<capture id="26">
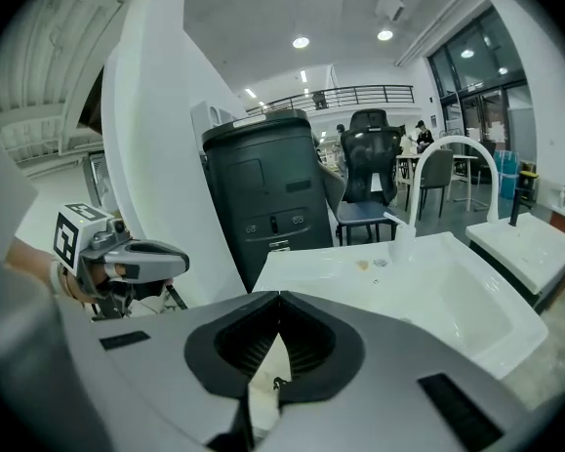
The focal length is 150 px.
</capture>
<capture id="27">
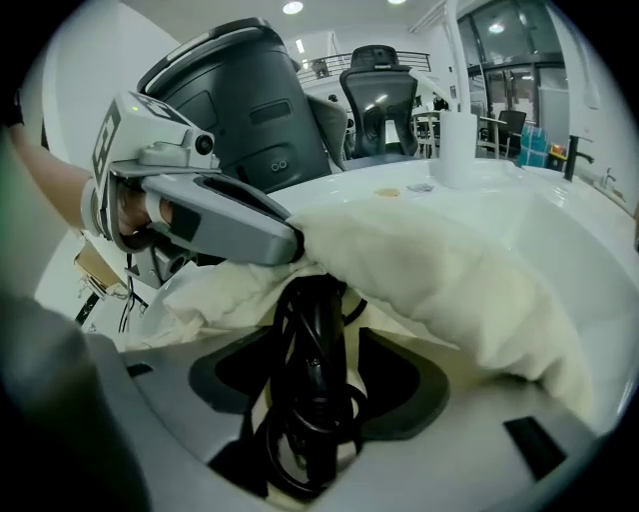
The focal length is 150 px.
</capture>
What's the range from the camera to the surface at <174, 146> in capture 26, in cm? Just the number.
40.9
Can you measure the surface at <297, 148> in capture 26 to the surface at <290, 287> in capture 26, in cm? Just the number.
54.0
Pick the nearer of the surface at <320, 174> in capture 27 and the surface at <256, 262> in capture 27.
surface at <256, 262> in capture 27
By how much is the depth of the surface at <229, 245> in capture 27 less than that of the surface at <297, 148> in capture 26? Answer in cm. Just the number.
51.6
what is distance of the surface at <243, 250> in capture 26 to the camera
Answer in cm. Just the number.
75.7
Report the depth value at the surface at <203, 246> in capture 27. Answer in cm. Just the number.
6.6
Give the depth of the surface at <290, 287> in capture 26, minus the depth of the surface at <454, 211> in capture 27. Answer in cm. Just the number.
23.2
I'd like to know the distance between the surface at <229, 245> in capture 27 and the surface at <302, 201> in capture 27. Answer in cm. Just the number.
19.4
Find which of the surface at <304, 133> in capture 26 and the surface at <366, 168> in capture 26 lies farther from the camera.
surface at <366, 168> in capture 26
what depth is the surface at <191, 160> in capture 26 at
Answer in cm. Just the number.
49.7
